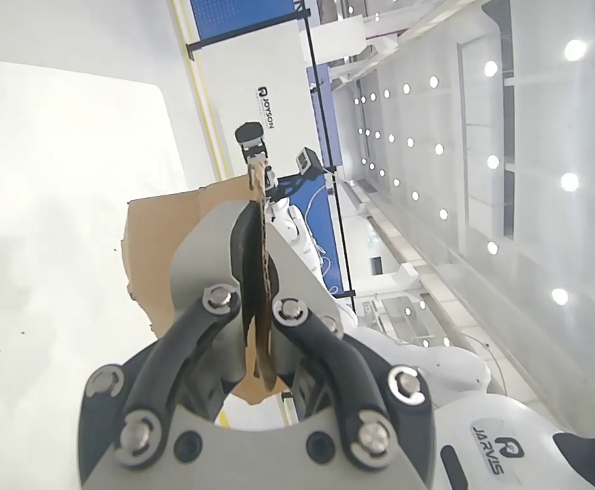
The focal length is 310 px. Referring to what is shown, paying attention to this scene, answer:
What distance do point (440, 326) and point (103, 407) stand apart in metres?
6.730

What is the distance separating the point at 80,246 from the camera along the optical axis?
1.220 feet

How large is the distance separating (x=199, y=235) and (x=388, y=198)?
7789 millimetres

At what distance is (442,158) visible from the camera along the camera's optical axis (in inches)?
232.96

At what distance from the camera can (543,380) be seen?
4.600 metres

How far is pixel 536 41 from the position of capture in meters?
3.770

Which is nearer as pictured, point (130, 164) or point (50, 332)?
point (50, 332)

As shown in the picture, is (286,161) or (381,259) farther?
(381,259)

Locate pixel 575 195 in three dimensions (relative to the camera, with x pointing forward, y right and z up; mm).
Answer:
(3764, 3214, 569)

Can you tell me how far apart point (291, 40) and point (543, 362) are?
17.131 feet

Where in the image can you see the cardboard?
(167,244)

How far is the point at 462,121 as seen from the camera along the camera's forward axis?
528.5cm

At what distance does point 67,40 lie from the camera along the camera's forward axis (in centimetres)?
114.8

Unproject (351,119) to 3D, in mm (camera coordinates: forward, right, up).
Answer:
(7206, 1241, 2897)

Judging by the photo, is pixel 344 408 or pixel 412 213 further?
pixel 412 213

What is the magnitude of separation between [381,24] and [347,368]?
619.4 cm

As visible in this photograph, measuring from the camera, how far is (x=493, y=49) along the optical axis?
4.362 meters

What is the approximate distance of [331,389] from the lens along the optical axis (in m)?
0.071
